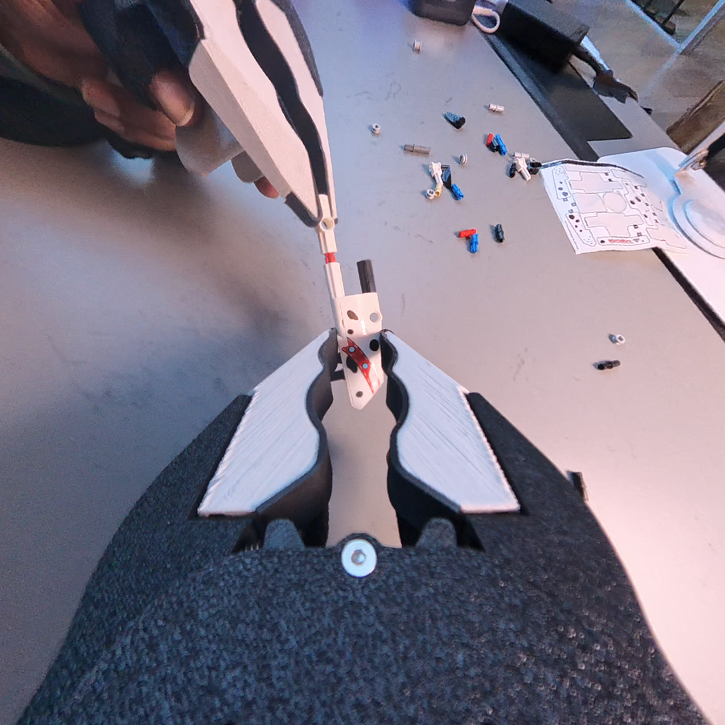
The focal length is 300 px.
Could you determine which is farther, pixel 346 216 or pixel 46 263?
pixel 346 216

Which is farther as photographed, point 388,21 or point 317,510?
point 388,21

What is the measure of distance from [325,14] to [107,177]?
316 mm

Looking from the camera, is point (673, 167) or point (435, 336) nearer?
point (435, 336)

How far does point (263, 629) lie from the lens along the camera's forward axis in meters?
0.044

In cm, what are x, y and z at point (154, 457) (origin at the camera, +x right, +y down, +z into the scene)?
(-10.0, 4.6, 14.7)

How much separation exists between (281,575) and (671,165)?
54.2cm

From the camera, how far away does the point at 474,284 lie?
9.02 inches

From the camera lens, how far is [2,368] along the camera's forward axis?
148 mm

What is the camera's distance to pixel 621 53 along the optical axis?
7.584ft

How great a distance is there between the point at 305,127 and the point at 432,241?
13.0 centimetres

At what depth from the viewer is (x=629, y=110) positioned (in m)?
0.390

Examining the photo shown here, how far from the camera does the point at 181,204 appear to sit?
204 mm

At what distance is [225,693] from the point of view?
38 millimetres

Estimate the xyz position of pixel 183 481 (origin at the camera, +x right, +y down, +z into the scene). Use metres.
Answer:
(-0.040, 0.027, 0.068)

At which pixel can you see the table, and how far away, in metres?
(118, 353), 0.161 metres

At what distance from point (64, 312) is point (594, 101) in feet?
1.909

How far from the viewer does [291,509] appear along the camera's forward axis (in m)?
0.067
